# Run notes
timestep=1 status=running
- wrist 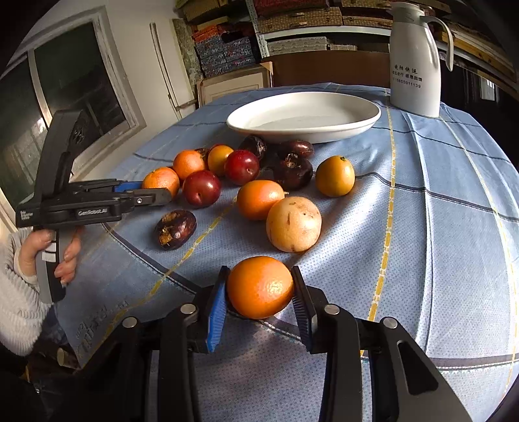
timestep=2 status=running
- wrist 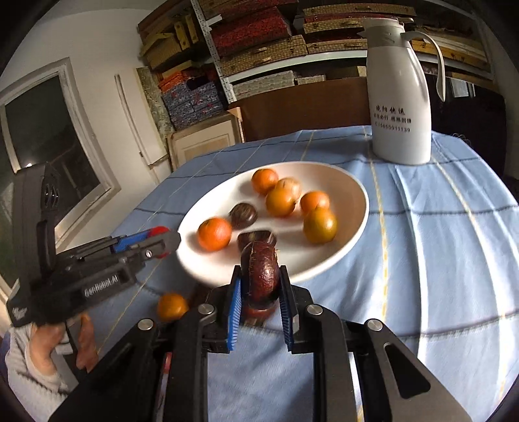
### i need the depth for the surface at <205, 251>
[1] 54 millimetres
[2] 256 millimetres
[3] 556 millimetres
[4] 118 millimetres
[2] 256 millimetres

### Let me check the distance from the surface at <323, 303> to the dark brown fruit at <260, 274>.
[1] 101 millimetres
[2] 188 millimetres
[1] 101 millimetres

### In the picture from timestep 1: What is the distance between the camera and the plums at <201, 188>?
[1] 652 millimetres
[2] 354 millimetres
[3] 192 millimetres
[3] 192 millimetres

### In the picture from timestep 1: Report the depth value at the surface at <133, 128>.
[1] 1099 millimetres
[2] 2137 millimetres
[1] 1099 millimetres

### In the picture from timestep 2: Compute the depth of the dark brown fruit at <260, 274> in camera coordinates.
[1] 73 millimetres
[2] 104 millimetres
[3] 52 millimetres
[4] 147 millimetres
[2] 104 millimetres

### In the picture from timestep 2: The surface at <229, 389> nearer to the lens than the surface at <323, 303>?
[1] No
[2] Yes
[2] Yes

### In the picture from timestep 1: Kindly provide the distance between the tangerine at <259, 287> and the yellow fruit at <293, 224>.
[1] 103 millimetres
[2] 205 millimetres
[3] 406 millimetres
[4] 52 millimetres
[4] 52 millimetres

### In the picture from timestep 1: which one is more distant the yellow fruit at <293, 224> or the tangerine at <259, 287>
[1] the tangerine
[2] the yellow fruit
[2] the yellow fruit

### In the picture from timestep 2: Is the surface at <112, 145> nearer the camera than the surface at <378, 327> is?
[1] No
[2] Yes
[1] No

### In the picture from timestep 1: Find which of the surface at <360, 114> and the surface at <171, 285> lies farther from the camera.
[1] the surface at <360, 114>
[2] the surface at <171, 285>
[1] the surface at <360, 114>

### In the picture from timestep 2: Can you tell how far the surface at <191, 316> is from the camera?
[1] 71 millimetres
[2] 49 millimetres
[1] 71 millimetres

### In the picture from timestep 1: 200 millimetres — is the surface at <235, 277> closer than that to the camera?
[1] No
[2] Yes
[2] Yes

